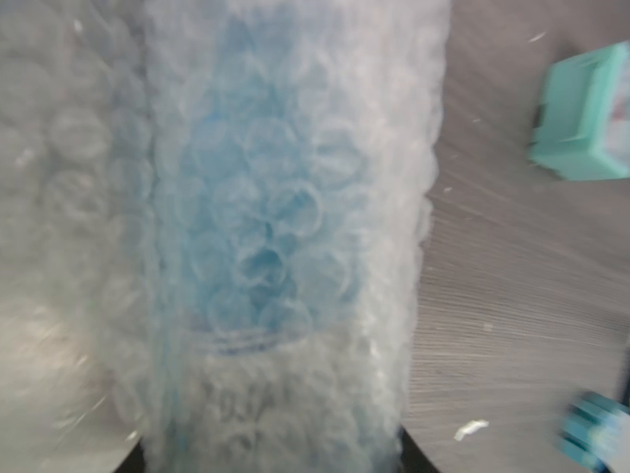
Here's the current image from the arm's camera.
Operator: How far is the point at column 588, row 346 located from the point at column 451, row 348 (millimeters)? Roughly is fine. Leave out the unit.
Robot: 182
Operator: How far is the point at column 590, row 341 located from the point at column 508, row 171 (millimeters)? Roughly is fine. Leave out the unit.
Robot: 194
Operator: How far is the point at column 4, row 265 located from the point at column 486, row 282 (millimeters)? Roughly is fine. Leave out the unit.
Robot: 225
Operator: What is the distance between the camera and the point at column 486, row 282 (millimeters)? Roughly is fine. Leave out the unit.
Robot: 178
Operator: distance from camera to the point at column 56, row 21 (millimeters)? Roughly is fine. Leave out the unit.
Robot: 60
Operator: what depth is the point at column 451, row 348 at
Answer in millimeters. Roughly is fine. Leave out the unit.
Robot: 171
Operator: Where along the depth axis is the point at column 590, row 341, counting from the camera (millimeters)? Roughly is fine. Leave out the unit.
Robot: 263
